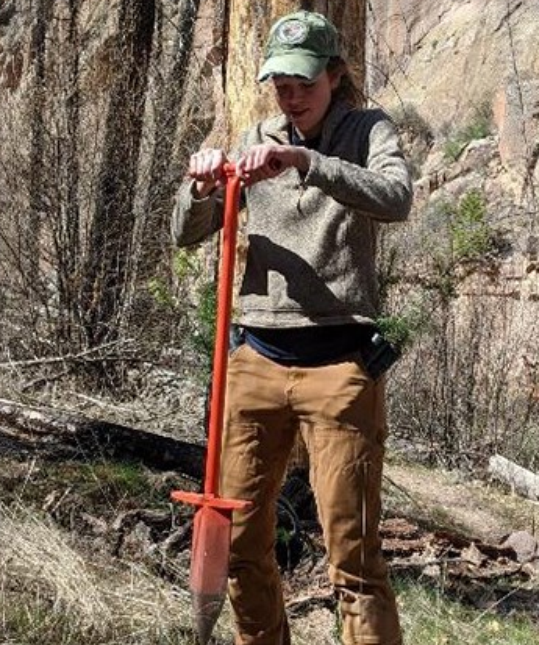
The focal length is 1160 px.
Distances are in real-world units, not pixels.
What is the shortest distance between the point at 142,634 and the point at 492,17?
30.5 m

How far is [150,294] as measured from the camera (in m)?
8.18

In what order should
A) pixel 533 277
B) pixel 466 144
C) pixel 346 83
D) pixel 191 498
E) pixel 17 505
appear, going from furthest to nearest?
1. pixel 466 144
2. pixel 533 277
3. pixel 17 505
4. pixel 346 83
5. pixel 191 498

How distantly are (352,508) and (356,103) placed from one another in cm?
173

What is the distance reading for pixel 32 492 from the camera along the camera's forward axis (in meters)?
5.14

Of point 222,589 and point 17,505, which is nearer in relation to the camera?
point 222,589

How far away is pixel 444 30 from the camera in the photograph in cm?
3676

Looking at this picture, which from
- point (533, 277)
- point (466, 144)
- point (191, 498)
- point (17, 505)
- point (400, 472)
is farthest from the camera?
point (466, 144)

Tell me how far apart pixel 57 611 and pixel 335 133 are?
187cm

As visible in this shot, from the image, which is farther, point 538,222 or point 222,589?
point 538,222

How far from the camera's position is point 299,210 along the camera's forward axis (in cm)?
318

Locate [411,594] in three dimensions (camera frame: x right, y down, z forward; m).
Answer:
(0.59, 1.12, 4.82)

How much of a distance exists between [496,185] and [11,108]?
1877cm

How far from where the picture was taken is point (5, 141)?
29.0 feet

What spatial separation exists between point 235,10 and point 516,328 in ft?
23.5

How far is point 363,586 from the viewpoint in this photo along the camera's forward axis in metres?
3.10

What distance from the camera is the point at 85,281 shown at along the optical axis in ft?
27.2

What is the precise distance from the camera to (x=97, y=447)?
5682mm

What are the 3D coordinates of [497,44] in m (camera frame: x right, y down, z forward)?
(6.20, -7.55, 30.92)

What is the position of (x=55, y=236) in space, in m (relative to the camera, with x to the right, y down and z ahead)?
(-1.53, -0.62, 8.34)

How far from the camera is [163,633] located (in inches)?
154

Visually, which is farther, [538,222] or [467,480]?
[538,222]

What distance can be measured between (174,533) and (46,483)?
71 centimetres
